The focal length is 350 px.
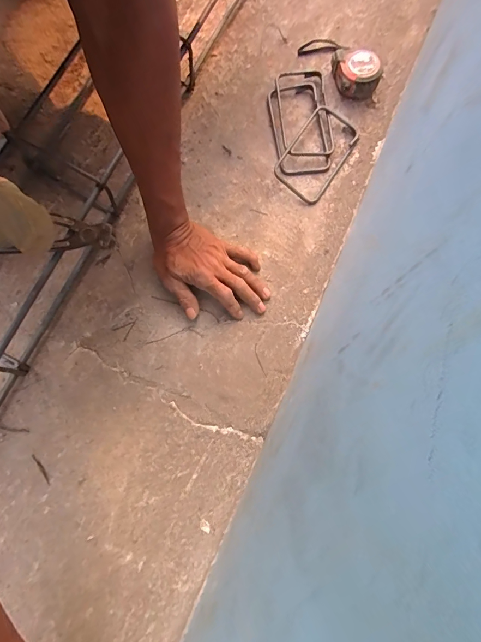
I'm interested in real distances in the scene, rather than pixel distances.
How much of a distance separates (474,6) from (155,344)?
516mm

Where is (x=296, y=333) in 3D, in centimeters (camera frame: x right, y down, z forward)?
(7.6, 1.7, 47.1)

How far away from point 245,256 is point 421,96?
282mm

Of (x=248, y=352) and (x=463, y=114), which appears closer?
(x=463, y=114)

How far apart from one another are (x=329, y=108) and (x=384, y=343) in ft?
1.575

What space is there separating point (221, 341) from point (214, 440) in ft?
0.417

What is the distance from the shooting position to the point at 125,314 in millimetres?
476

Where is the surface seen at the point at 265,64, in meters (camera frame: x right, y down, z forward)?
(0.040, -0.416, 0.570)

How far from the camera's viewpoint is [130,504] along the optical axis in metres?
0.438

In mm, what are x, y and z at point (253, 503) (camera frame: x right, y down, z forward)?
(13, 191, 367)

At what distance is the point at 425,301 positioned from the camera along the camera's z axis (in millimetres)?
198

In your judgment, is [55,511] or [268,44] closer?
[55,511]

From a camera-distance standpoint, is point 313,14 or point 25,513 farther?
point 313,14

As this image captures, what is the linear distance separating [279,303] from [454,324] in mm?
326

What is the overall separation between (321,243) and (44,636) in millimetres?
593

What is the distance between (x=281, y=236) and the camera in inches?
20.04

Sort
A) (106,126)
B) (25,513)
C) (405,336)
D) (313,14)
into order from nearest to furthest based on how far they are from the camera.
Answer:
(405,336) < (25,513) < (106,126) < (313,14)

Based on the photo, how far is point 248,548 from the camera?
0.324 metres

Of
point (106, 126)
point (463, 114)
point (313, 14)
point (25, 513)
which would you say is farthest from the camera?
point (313, 14)

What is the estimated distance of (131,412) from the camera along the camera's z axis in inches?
17.90

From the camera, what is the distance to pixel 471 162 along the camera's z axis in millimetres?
215

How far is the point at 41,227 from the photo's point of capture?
30.8 cm

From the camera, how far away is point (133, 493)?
44.0cm
